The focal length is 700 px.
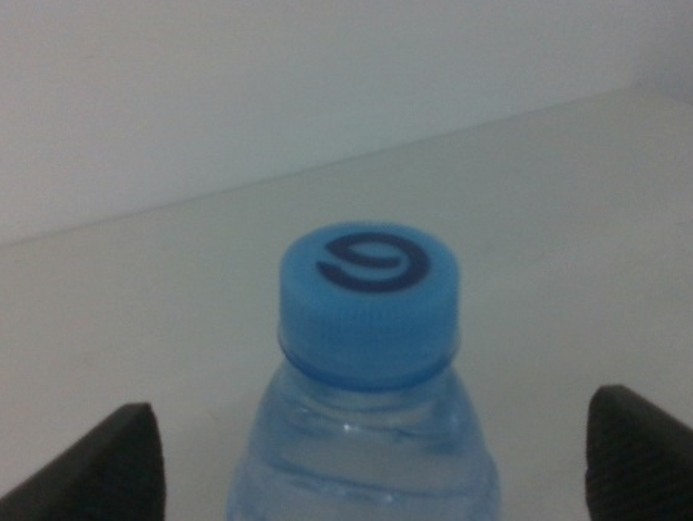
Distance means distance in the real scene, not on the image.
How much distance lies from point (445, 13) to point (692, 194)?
0.788 ft

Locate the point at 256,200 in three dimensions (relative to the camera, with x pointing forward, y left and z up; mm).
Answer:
(539, 69, 46)

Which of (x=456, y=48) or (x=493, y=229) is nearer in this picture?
(x=493, y=229)

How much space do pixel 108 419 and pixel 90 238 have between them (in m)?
0.40

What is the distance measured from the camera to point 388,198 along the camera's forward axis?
0.54 meters

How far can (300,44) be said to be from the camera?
504mm

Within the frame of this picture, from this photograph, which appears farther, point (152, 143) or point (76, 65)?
point (152, 143)

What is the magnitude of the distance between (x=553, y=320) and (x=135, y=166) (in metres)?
0.29

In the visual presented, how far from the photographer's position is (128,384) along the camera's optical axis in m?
0.35

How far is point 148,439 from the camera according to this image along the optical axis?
0.11 meters

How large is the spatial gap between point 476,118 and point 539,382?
334mm

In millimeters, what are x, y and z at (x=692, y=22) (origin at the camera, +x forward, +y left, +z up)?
(729, -360, 247)

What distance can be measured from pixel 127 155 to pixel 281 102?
0.385 feet

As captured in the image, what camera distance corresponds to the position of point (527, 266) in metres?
0.45

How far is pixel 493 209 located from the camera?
523 millimetres

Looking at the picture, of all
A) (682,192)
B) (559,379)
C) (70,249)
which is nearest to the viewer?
(559,379)

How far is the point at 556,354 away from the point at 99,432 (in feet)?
0.99

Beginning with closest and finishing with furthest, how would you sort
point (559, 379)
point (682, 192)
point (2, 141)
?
point (559, 379), point (2, 141), point (682, 192)

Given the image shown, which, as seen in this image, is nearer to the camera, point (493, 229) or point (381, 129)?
point (493, 229)

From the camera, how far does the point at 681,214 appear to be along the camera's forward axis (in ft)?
1.68

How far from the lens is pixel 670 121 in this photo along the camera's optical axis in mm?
704

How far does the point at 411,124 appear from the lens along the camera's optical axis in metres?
0.59

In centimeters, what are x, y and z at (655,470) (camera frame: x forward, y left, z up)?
(9.5, -4.2, -2.9)
